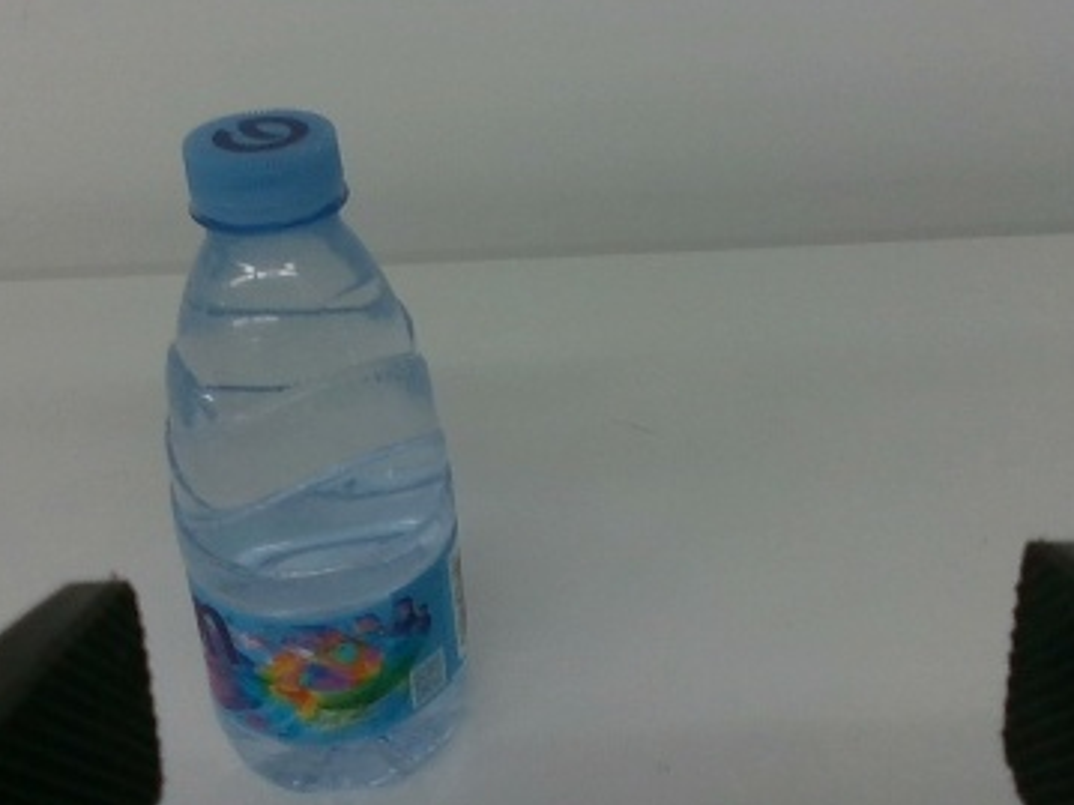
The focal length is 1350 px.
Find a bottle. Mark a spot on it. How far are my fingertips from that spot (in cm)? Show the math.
Where the fingertips would meet: at (596, 704), depth ≈ 11.9 cm
Bottle: at (315, 528), depth ≈ 29.3 cm
Forward = object depth - fingertip depth = 29.3 - 11.9 = 17.4 cm
Right of the fingertips ≈ -5.0 cm
Down from the fingertips ≈ 0.9 cm
Total distance = √(forward² + right² + down²) = √(17.4² + (-5.0)² + 0.9²) = 18.1 cm
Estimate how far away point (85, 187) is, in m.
0.634
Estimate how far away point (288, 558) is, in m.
0.293
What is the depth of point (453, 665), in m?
0.326
